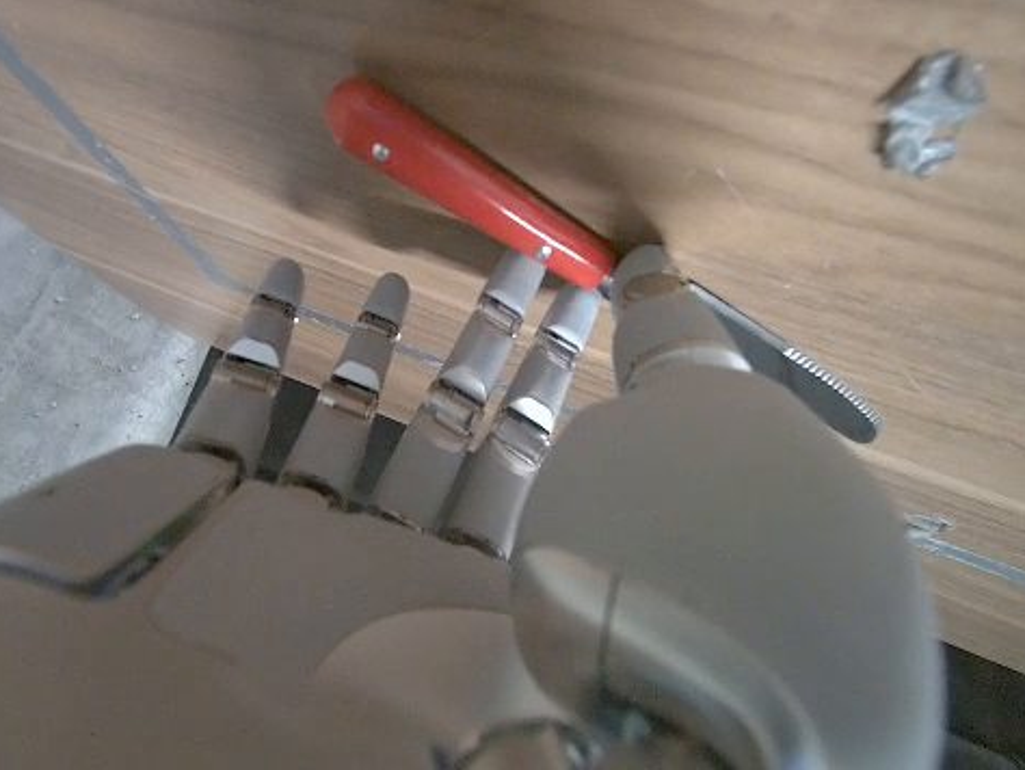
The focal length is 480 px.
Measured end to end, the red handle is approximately 3.3 inches.
